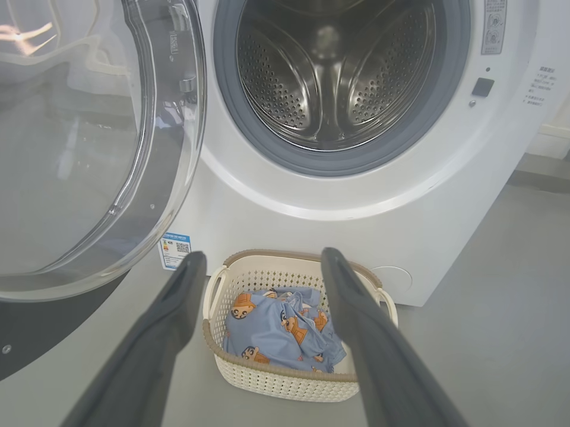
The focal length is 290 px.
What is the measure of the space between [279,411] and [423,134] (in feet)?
1.54

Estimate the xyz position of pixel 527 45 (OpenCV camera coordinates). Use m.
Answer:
(0.279, -0.193, 0.333)

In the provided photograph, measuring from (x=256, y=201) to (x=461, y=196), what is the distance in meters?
0.32

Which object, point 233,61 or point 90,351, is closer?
point 233,61

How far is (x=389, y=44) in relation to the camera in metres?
0.39

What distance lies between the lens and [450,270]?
0.76 meters

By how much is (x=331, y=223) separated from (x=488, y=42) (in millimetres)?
322

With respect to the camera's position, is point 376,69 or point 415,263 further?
point 415,263

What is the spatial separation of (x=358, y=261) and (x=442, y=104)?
30.1 centimetres

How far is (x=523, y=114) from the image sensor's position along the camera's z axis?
37.8 cm

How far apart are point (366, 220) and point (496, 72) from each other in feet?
0.88

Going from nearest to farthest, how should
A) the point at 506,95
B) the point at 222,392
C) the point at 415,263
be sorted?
1. the point at 506,95
2. the point at 222,392
3. the point at 415,263

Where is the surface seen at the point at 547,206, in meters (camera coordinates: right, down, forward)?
(0.943, -0.024, 1.075)

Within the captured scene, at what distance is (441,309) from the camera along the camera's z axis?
656 millimetres

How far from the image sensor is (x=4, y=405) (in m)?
0.40

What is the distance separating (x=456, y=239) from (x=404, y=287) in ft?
0.49

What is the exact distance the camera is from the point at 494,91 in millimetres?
377

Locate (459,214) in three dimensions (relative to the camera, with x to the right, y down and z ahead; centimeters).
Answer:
(27.7, 0.1, 48.1)

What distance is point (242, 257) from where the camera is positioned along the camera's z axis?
53.9 cm

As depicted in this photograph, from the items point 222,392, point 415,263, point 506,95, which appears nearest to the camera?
point 506,95

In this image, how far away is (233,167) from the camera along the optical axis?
18.57 inches

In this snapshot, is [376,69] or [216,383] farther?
[216,383]

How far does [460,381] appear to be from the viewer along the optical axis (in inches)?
21.14
